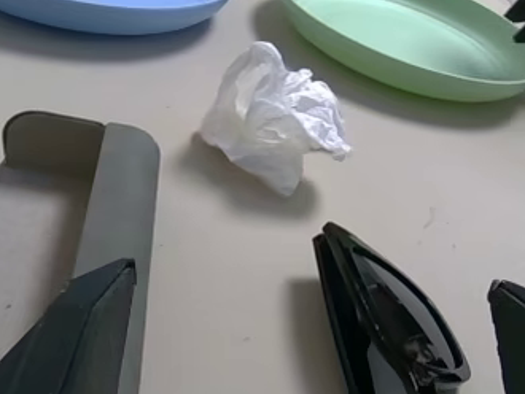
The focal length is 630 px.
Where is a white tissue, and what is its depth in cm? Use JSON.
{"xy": [274, 115], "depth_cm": 25.8}
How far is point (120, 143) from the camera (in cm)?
22.1
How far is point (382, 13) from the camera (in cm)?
49.5
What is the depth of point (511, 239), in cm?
29.8
